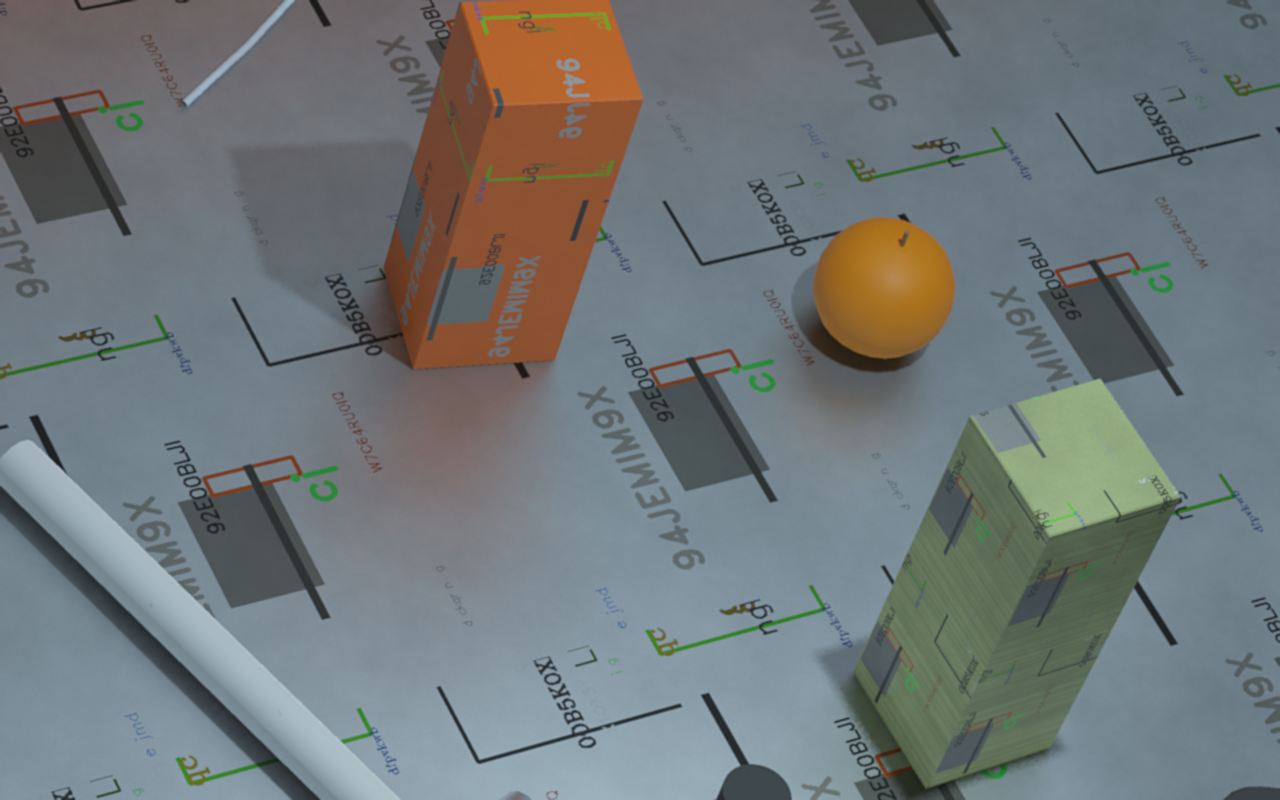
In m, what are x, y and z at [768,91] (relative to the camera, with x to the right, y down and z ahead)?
(0.068, -0.164, 2.400)

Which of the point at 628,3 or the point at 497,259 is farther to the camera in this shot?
the point at 628,3

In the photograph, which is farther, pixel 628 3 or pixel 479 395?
pixel 628 3

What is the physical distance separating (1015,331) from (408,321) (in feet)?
1.07

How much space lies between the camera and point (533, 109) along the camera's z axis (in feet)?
6.85

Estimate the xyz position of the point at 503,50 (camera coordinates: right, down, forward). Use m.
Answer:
(-0.063, -0.162, 2.100)

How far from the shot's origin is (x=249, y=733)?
6.768ft

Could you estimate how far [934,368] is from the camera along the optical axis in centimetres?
230.2

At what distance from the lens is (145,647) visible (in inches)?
81.88

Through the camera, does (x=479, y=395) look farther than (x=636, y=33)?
No

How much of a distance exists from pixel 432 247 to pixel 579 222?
0.07 m

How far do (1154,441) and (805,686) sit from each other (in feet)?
0.87

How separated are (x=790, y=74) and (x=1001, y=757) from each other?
1.456ft

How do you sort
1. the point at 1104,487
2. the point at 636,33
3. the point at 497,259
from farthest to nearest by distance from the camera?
the point at 636,33 → the point at 497,259 → the point at 1104,487

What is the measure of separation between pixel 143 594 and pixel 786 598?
319mm

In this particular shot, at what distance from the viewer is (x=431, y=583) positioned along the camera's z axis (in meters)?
2.14

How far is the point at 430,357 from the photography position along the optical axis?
7.275 ft

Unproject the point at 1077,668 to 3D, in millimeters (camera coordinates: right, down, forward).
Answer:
(204, 125, 2107)

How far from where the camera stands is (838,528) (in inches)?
87.43

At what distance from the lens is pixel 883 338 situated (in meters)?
2.26

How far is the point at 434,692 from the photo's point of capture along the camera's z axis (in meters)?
2.10

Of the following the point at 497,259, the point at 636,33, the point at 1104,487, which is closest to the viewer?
the point at 1104,487

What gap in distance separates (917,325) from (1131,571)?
251 mm
